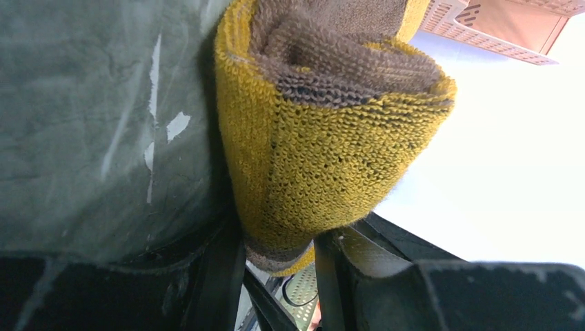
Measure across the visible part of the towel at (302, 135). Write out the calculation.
Actual size ≈ 5.3 cm
Edges: (223, 140), (438, 127)
Size in the image = √((438 - 223)² + (140 - 127)²) = 215 px
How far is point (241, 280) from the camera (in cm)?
12.6
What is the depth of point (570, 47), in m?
0.52
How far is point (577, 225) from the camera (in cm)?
61.4
